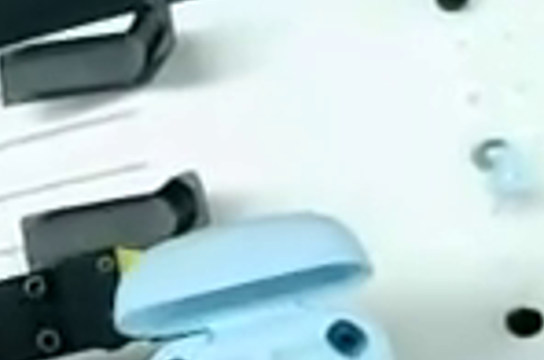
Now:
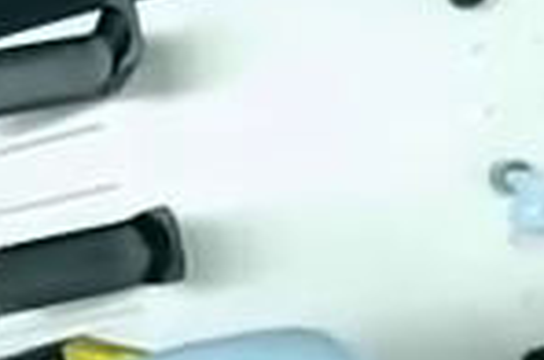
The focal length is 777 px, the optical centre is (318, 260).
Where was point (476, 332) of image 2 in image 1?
[462, 291]
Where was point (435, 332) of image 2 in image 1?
[426, 292]
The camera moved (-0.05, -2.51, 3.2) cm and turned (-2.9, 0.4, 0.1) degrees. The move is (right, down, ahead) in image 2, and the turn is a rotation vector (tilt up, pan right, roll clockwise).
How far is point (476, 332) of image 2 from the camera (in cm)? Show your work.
In image 1: (462, 291)
Lens distortion: small
With the camera's turn undone = (462, 291) rotated by (2.9, -0.4, -0.1) degrees = (456, 251)
Parallax in y = 251 - 332 = -81 px
Pixels from centre = 251 - 260 = -9 px
Depth = (focal length * move down - pixels from centre * move ahead) / parallax = (777 * (-2.51) - (-9) * 3.2) / (-81) = (-1950.27 - (-28.8)) / (-81) = -1921.47 / (-81) = 23.7 cm
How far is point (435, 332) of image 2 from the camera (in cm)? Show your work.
In image 1: (426, 292)
Lens distortion: small
With the camera's turn undone = (426, 292) rotated by (2.9, -0.4, -0.1) degrees = (420, 252)
Parallax in y = 252 - 332 = -80 px
Pixels from centre = 252 - 260 = -8 px
Depth = (focal length * move down - pixels from centre * move ahead) / parallax = (777 * (-2.51) - (-8) * 3.2) / (-80) = (-1950.27 - (-25.6)) / (-80) = -1924.67 / (-80) = 24.1 cm
